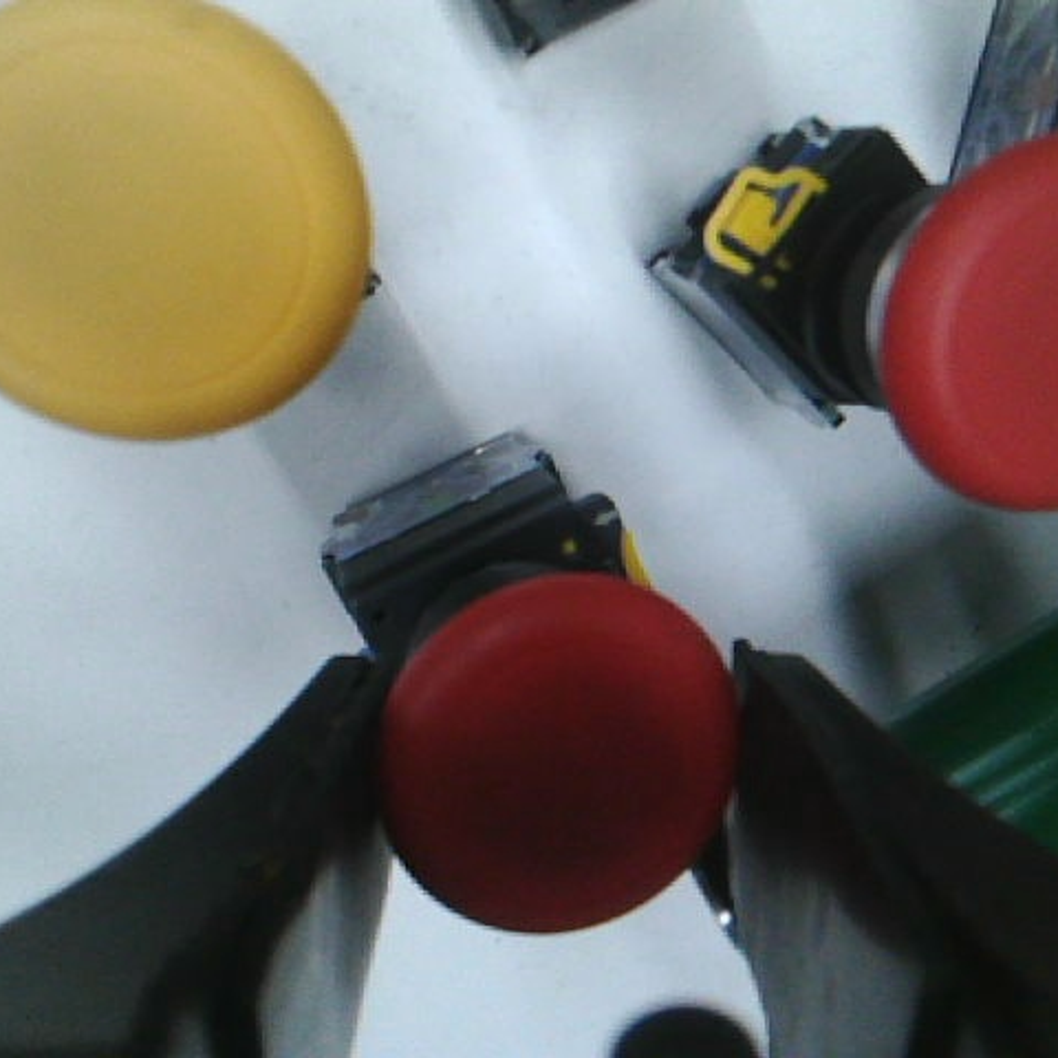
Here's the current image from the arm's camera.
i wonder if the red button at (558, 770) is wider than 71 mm no
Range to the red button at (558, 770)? 108 mm
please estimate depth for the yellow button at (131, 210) 88 mm
